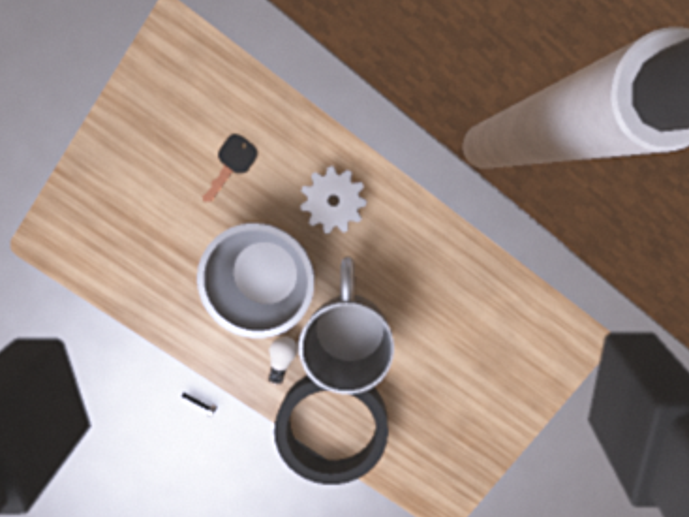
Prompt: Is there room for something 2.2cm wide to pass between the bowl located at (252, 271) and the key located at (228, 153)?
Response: yes

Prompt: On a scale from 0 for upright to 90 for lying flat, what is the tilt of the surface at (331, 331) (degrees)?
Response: around 90 degrees

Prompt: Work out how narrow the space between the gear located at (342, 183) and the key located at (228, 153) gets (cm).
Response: around 4.3cm

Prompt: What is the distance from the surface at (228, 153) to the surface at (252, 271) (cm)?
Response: around 9.6cm

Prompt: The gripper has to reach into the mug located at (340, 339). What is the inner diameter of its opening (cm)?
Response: around 6.7cm

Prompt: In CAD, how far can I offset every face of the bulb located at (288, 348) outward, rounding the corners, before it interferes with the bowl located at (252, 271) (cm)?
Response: around 1.5cm

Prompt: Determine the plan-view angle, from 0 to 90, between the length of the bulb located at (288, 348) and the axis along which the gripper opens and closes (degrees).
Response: around 73 degrees

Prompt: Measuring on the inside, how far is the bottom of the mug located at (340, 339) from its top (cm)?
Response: around 5.3cm

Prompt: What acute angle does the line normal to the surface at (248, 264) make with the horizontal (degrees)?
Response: around 89 degrees

